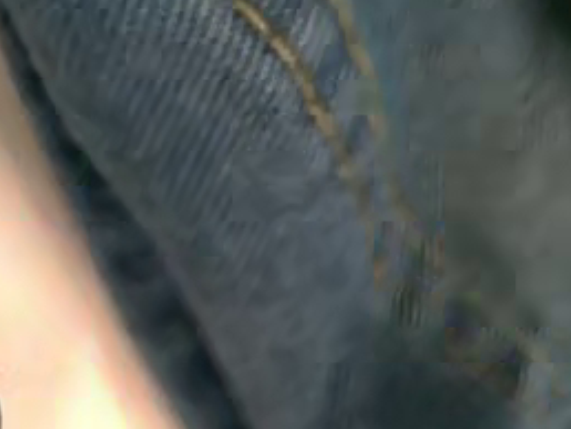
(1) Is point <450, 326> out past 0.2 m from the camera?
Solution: Nope.
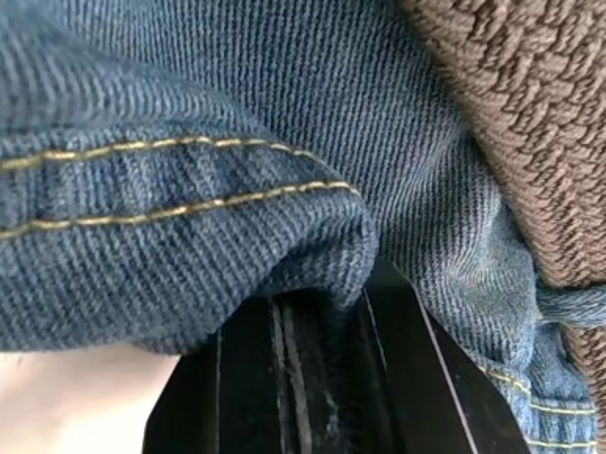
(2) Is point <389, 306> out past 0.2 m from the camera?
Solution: Nope.
